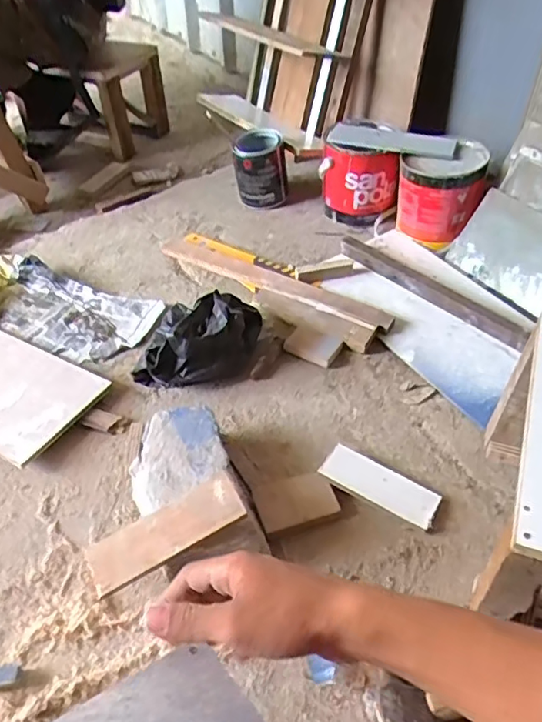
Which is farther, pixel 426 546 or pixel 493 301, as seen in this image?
pixel 493 301

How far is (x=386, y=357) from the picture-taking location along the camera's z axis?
89.1cm

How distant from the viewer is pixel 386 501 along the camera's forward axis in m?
0.696

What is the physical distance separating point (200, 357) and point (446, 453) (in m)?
0.373

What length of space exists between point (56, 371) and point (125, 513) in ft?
0.875

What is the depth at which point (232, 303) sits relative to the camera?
2.963 ft

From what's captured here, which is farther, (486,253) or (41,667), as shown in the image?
(486,253)

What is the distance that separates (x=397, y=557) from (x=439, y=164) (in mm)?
687

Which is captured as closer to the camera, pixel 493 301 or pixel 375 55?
pixel 493 301

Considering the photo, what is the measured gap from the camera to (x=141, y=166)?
1.420m

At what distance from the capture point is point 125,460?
0.767m

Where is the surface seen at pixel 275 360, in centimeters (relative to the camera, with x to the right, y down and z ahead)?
(0.7, -0.1, 88.3)

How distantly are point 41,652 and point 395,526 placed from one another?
419mm

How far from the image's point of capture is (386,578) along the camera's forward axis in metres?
0.654

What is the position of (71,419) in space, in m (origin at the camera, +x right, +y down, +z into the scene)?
(-0.281, 0.082, 0.798)

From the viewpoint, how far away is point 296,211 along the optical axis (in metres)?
1.184

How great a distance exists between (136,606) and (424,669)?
40.8cm

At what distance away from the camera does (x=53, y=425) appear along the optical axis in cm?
78.5

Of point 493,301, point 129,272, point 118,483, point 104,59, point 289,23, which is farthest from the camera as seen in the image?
point 104,59

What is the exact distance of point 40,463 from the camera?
761 millimetres

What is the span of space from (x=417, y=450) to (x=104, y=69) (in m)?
1.132

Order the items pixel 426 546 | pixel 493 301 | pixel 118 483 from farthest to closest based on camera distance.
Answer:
pixel 493 301
pixel 118 483
pixel 426 546

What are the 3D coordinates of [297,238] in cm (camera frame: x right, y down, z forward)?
(5.2, -23.8, 110.7)
